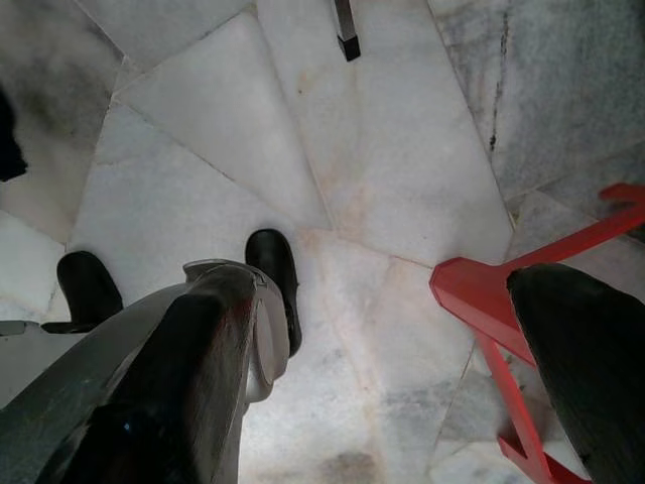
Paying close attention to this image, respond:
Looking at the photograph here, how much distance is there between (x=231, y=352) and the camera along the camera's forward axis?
0.080 m

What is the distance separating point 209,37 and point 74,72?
0.195 m

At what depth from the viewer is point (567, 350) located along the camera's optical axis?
7.7 centimetres

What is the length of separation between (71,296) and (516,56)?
0.740 m

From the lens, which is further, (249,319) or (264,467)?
(264,467)

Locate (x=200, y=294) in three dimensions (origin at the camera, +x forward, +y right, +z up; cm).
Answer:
(7.9, -2.4, -1.1)

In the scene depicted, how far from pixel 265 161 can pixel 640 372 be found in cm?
56.1

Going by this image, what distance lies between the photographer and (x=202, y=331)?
69 mm

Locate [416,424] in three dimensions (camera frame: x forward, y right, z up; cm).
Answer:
(66.8, 15.5, -30.8)

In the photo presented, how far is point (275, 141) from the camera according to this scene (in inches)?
23.10

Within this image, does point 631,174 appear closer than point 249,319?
No

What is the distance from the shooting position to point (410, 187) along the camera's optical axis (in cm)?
60.6

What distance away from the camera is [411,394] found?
657 mm

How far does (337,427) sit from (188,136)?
1.678 ft

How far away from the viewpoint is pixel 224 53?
56.5 centimetres

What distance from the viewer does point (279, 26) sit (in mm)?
560

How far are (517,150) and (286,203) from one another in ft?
1.163

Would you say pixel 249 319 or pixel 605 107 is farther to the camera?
pixel 605 107

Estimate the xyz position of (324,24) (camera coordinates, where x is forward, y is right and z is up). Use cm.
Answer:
(56.1, 0.2, 29.5)

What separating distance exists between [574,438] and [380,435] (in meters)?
0.659

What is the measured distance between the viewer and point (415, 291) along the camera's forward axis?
2.069 ft
